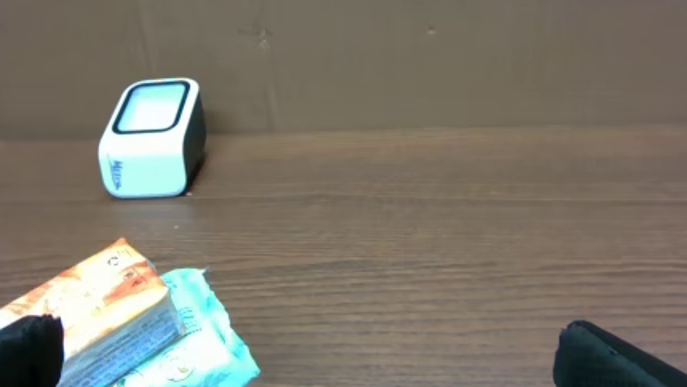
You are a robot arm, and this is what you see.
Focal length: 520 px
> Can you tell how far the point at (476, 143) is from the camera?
580 mm, roughly.
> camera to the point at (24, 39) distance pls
Roughly 622 mm from the viewpoint.
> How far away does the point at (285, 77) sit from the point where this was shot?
The point at (285, 77) sits about 607 mm away.
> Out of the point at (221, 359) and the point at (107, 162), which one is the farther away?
The farther one is the point at (107, 162).
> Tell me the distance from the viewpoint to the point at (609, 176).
The depth is 499 mm.
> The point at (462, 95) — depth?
Looks like 595 mm.
